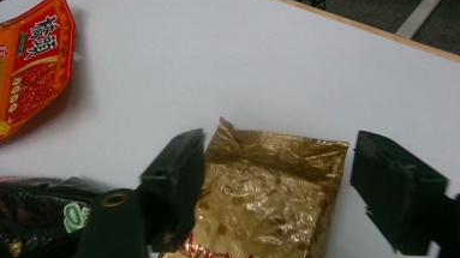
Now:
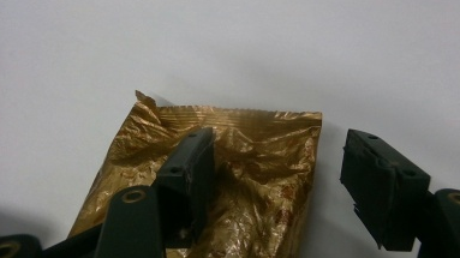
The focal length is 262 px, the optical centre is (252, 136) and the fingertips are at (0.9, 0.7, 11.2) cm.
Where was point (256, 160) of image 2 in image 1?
[301, 169]
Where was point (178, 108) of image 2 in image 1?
[247, 131]
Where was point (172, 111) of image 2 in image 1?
[243, 133]
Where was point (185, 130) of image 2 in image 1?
[251, 146]
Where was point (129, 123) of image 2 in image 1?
[216, 137]
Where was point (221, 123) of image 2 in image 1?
[276, 143]
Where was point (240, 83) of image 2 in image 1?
[292, 119]
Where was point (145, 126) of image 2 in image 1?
[226, 141]
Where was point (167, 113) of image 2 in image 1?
[240, 134]
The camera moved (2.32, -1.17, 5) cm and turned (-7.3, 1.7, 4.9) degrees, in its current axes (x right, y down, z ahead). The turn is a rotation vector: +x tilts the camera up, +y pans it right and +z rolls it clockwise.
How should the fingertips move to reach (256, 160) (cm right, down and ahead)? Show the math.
Match in image 1: (301, 169)
Lens distortion: small
Corrected for the turn = (301, 169) rotated by (7.3, -1.7, -4.9) degrees = (294, 131)
Shift in x = 294 - 256 = 38 px
Pixels from centre = 294 - 252 = 42 px
Depth = (focal length * move right - pixels from centre * move ahead) / shift = (262 * 2.32 - 42 * 5) / 38 = (607.84 - 210) / 38 = 397.84 / 38 = 10.5 cm
Right of the camera = (x - centre x) * depth / focal length = (256 - 252) * 10.5 / 262 = 0.2 cm
Down from the camera = (y - centre y) * depth / focal length = (160 - 136) * 10.5 / 262 = 1.0 cm
Offset = (right, down, depth) - fingertips = (0.2, 1.0, 10.5) - (0.9, 0.7, 11.2) = (-0.7, 0.3, -0.7) cm
Between the fingers? yes
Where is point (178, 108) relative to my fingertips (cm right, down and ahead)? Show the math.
Match in image 1: (247, 131)
Lens distortion: small
Corrected for the turn = (247, 131) rotated by (7.3, -1.7, -4.9) degrees = (237, 98)
Shift in x = 237 - 178 = 59 px
Pixels from centre = 237 - 252 = -15 px
Depth = (focal length * move right - pixels from centre * move ahead) / shift = (262 * 2.32 - (-15) * 5) / 59 = (607.84 - (-75)) / 59 = 682.84 / 59 = 11.6 cm
Right of the camera = (x - centre x) * depth / focal length = (178 - 252) * 11.6 / 262 = -3.3 cm
Down from the camera = (y - centre y) * depth / focal length = (108 - 136) * 11.6 / 262 = -1.2 cm
Offset = (right, down, depth) - fingertips = (-3.3, -1.2, 11.6) - (0.9, 0.7, 11.2) = (-4.2, -1.9, 0.4) cm
Between the fingers? maybe
